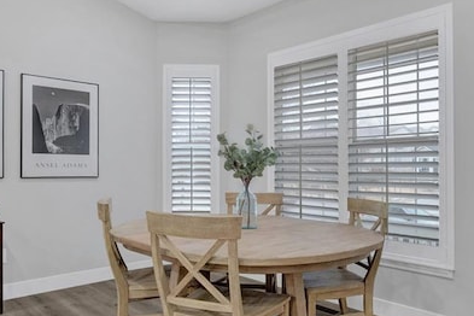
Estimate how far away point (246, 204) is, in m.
2.869
